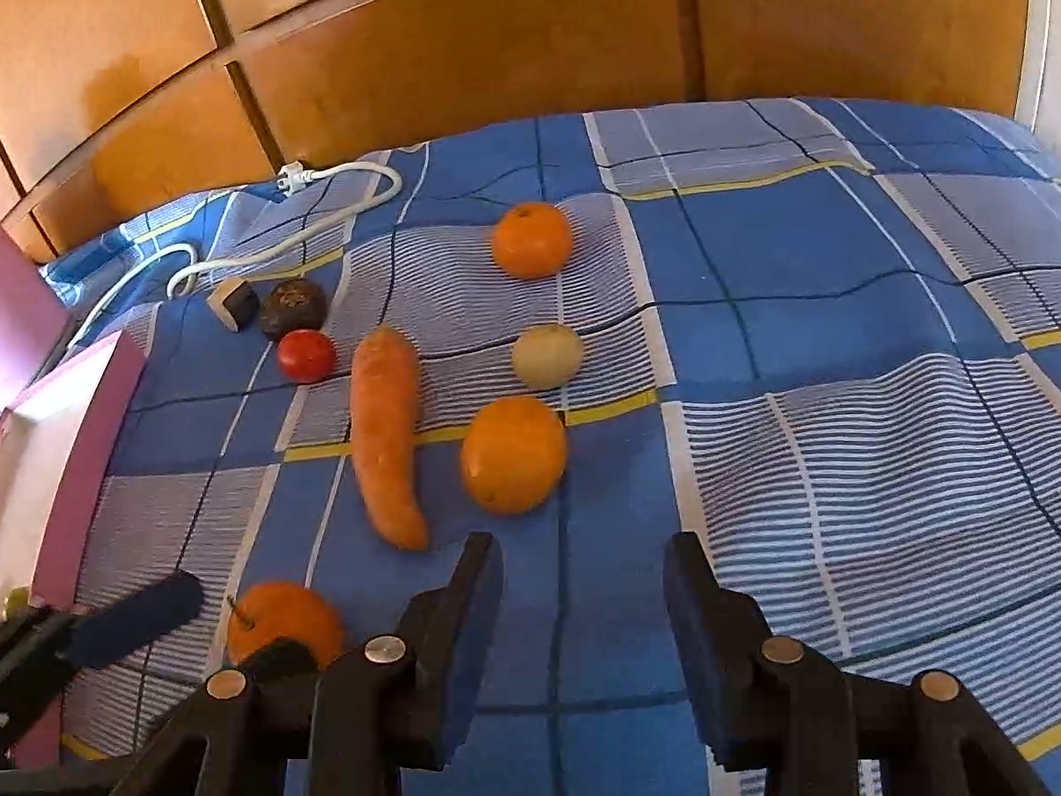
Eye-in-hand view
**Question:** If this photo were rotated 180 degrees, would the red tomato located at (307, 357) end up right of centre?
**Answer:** yes

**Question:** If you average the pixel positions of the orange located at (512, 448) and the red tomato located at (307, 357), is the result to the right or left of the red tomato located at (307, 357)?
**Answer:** right

